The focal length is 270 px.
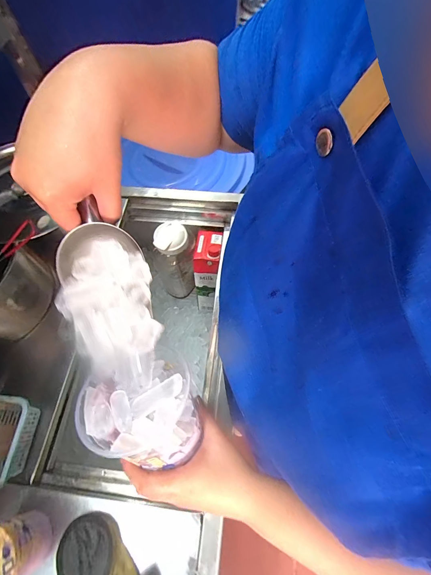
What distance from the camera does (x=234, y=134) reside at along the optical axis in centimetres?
32.1

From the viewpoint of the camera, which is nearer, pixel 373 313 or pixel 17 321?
pixel 373 313

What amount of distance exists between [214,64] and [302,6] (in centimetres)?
12.8

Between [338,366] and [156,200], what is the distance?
1.871 ft

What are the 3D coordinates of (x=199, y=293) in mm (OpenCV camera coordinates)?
(-42, 18, 690)

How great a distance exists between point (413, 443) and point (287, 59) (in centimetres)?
24.5

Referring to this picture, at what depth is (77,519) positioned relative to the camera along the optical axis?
1.151 ft

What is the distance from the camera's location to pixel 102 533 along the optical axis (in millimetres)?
331

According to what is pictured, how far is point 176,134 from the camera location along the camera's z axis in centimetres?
27.5

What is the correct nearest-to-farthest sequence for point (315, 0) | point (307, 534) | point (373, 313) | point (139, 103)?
1. point (373, 313)
2. point (315, 0)
3. point (139, 103)
4. point (307, 534)

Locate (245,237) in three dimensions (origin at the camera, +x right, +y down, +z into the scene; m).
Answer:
(0.025, -0.042, 0.234)

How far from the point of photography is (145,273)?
251 millimetres

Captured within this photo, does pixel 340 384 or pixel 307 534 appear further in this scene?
pixel 307 534

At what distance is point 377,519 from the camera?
0.146 metres

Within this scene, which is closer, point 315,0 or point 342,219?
point 342,219

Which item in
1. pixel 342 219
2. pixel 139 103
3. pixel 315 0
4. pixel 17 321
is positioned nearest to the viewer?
pixel 342 219

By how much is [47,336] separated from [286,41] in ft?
1.785

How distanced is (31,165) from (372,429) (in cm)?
27.1

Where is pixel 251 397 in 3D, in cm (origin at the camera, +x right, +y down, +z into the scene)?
(3.1, 9.3, 22.9)

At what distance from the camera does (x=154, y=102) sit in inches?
8.98

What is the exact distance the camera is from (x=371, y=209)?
0.144m

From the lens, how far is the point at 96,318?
9.45 inches

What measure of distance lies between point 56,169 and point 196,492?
310mm
